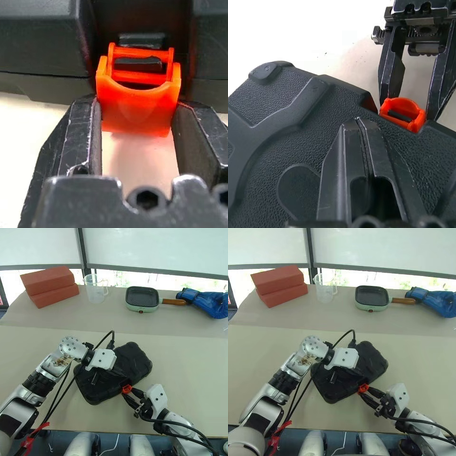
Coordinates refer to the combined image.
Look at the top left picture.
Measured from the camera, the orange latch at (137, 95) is 9.4cm away.
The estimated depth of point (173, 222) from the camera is 4.8cm.
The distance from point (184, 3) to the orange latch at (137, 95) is 3.3cm.
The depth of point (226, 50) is 8.5cm.
